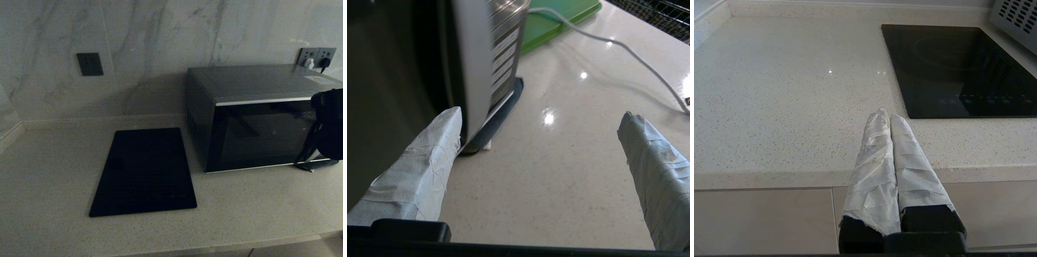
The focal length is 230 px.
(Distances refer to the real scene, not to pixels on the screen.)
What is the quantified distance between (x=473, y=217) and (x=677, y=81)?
51.2 centimetres

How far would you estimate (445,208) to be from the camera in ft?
0.971

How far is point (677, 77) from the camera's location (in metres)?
0.514

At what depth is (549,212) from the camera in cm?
31.2

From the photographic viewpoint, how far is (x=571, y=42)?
524 millimetres

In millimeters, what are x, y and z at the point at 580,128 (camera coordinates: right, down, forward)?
(106, 0, 398)

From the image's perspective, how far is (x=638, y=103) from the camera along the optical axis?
45.4cm

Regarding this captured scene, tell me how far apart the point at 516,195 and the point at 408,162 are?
9.73 inches

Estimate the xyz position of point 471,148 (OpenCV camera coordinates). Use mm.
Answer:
(-67, 28, 330)

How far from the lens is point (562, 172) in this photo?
34.8 centimetres

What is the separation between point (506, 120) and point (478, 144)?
74 mm

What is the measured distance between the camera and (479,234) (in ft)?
0.936

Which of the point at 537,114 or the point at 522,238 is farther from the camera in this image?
the point at 537,114

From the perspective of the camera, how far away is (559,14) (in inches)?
20.64

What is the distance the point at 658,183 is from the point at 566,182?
259 millimetres

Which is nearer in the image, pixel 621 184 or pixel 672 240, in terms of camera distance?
pixel 672 240

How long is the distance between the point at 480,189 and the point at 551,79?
0.252m

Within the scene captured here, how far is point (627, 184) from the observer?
14.03 inches

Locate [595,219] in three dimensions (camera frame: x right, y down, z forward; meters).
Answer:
(0.107, 0.126, 0.316)

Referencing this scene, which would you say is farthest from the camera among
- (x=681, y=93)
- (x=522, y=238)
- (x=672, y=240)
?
(x=681, y=93)

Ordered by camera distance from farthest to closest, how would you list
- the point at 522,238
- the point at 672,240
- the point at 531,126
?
the point at 531,126 → the point at 522,238 → the point at 672,240

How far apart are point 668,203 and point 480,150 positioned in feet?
0.952

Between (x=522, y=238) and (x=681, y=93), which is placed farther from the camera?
(x=681, y=93)
